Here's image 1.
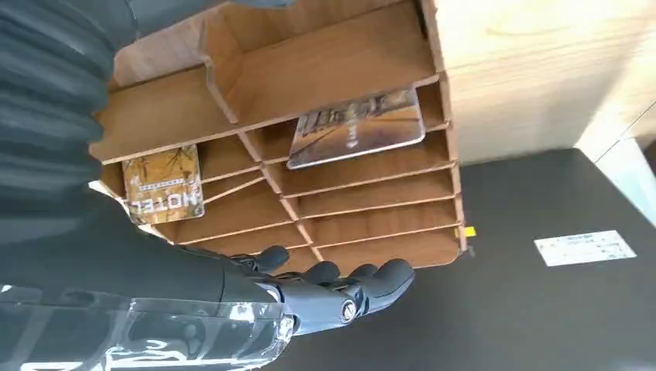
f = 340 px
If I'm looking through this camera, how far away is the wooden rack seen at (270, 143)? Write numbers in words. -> Nineteen centimetres
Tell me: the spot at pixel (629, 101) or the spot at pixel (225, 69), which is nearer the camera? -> The spot at pixel (225, 69)
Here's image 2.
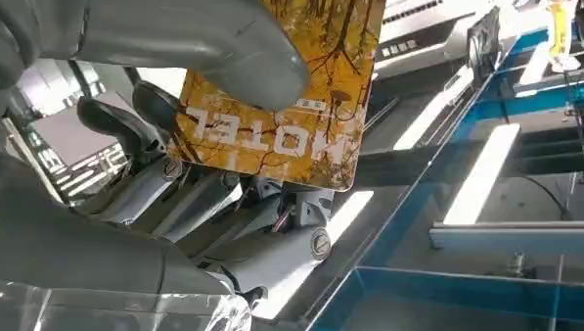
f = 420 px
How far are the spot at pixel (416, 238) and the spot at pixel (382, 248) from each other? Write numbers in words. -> Twenty-eight centimetres
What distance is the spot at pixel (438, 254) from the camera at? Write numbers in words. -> Two hundred fifty-six centimetres
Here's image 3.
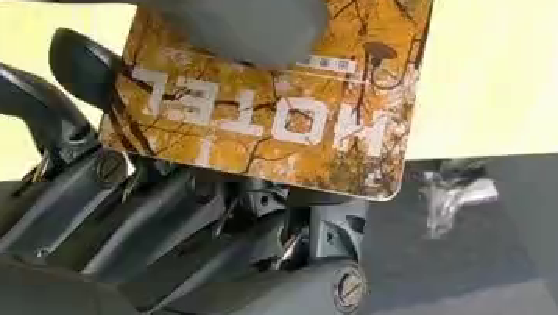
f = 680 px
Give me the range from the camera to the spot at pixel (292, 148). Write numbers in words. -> Twelve centimetres
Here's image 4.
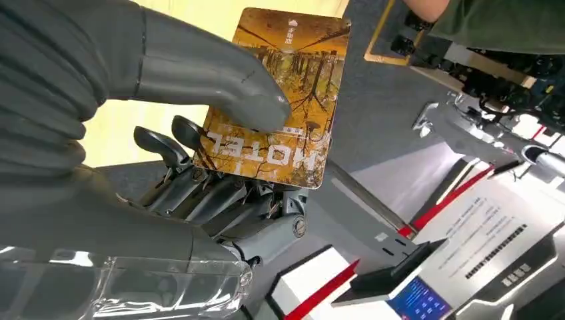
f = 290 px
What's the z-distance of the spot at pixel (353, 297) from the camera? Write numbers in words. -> One hundred seven centimetres
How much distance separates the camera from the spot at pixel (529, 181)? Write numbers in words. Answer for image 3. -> One hundred thirty-nine centimetres
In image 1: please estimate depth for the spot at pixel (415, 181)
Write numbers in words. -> Twenty centimetres
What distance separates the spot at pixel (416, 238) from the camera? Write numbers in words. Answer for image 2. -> Two hundred seventy-five centimetres
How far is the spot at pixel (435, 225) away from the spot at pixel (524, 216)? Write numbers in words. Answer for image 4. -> One hundred forty-seven centimetres
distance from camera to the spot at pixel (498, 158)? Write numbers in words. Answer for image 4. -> Two hundred sixty-one centimetres
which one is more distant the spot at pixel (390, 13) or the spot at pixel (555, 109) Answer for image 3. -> The spot at pixel (555, 109)
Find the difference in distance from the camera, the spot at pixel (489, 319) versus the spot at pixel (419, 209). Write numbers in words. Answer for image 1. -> Five centimetres
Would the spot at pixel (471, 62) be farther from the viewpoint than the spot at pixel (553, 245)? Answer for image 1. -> No
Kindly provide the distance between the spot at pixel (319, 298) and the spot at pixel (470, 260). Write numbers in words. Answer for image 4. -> Five hundred sixty-one centimetres
